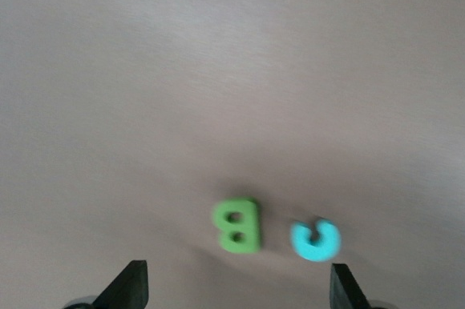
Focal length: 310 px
Please say distance from gripper finger tip until the small green letter. Measure in centimeters.
=> 3.4 centimetres
